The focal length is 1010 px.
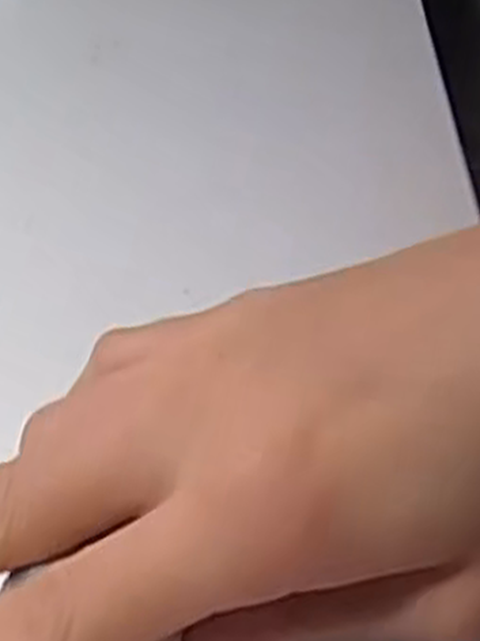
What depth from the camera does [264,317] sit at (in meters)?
0.17

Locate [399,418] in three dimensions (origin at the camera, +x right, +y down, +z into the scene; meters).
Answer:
(0.023, 0.014, 0.153)

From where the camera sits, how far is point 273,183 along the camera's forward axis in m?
0.93

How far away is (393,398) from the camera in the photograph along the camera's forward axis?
0.507 feet

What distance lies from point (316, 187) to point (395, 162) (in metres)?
0.08

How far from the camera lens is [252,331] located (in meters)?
0.17

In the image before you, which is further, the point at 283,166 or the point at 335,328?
the point at 283,166

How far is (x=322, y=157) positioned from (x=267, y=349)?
760mm

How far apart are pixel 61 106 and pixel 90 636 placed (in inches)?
29.73

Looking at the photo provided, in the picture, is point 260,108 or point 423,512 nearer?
point 423,512

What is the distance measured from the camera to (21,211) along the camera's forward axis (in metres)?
0.94

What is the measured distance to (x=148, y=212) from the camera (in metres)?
0.96

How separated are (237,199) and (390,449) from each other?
800 mm

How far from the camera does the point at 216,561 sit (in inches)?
5.99

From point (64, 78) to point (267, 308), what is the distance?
70.9 centimetres

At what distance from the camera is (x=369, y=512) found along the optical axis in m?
0.15

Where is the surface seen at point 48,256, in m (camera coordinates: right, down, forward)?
(-0.189, -0.063, 0.988)

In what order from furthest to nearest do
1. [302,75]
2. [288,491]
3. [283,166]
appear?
1. [283,166]
2. [302,75]
3. [288,491]

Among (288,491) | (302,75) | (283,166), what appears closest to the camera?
(288,491)

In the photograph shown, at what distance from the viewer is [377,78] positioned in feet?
2.71

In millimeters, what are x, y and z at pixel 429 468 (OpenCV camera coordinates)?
(27, 21, 153)

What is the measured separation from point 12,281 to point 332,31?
16.12 inches

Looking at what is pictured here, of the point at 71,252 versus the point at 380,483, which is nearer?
the point at 380,483
